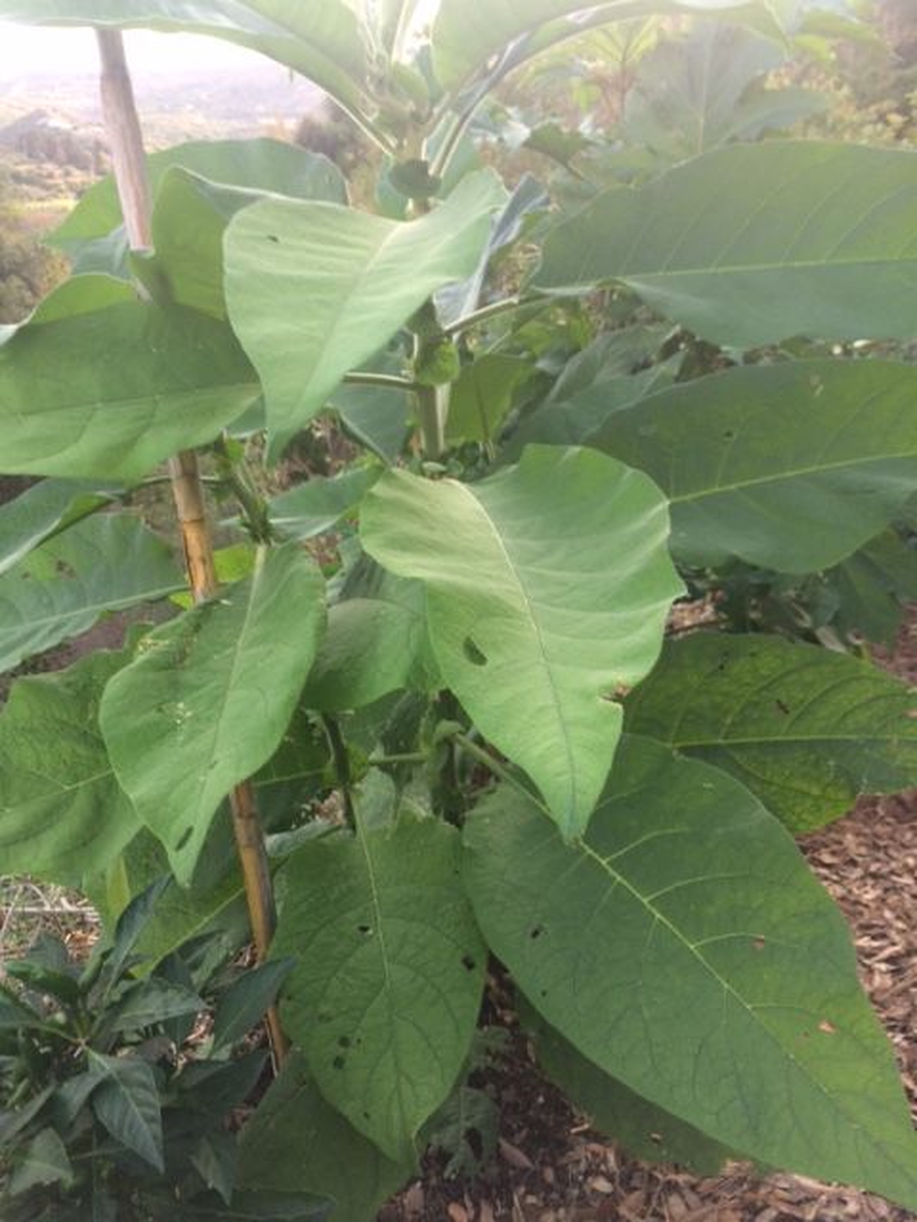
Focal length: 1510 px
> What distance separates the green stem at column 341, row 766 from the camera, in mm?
1356 mm, roughly.
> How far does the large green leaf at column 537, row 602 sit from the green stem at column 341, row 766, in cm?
The distance is about 37.0 cm.
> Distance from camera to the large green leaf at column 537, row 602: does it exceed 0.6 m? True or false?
true
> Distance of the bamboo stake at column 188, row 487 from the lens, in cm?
Looks like 125.9 cm.
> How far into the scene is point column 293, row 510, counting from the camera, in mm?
It's 1510 mm away.
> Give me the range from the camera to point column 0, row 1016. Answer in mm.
Roughly 1172 mm from the viewpoint.
